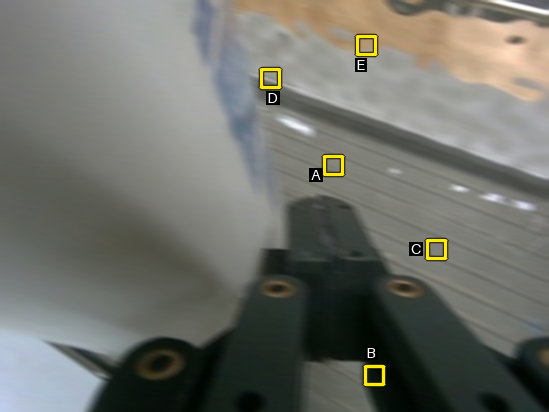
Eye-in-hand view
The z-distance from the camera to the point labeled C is 16.3 centimetres.
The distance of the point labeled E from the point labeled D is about 6.4 centimetres.
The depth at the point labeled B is 7.5 centimetres.
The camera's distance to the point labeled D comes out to 21.0 centimetres.
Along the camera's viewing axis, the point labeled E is 16.2 centimetres out.
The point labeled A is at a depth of 18.7 centimetres.
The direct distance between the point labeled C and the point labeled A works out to 6.2 centimetres.
